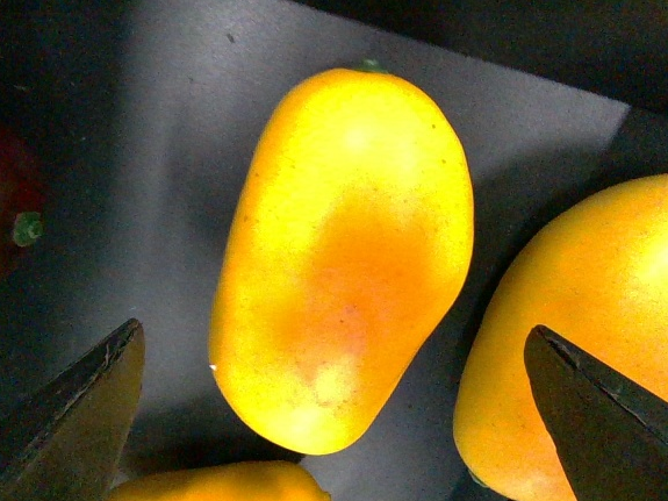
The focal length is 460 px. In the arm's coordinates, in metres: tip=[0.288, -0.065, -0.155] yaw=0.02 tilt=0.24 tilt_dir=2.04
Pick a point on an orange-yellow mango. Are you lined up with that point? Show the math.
Orange-yellow mango: pixel (343, 253)
Spot straight below the gripper: (334, 314)
Error right in the image: about 0.001 m
Error up in the image: about 0.016 m
Image right, in the arm's axes = (cos(yaw), sin(yaw)) = (cos(0.02), sin(0.02)) = (1.000, 0.020)
Image up, in the arm's axes = (-sin(yaw), cos(yaw)) = (-0.020, 1.000)
Move = error right * image right + error up * image up = 0.001 * (1.000, 0.020) + 0.016 * (-0.020, 1.000) = (0.001, 0.016) m
Target = tip + move = (0.288, -0.065) + (0.001, 0.016) = (0.289, -0.049) m
Distance to move = sqrt(0.001^2 + 0.016^2) = 0.016 m
Lined up (within 0.02 m)? 0.016 < 0.02, so yes
